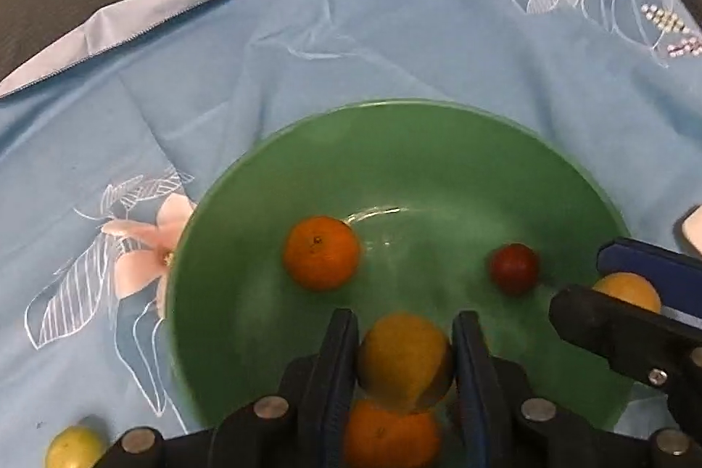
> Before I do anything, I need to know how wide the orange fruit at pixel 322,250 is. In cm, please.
4.1 cm
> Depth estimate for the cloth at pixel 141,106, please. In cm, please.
34.4 cm
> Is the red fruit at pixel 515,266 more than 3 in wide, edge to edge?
no
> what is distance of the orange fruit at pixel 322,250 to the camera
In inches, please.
9.1 in
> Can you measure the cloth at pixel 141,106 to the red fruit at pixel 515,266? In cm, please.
34.6 cm
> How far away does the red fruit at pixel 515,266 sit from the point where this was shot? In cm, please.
23.9 cm
